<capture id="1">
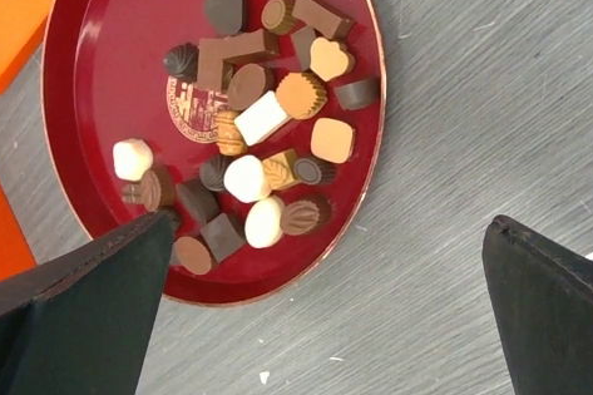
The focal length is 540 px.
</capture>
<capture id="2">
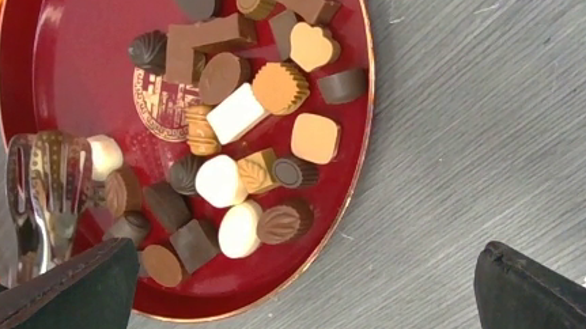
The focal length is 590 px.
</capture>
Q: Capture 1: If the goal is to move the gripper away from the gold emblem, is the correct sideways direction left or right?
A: Right
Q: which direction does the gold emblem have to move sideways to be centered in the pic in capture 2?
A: Right
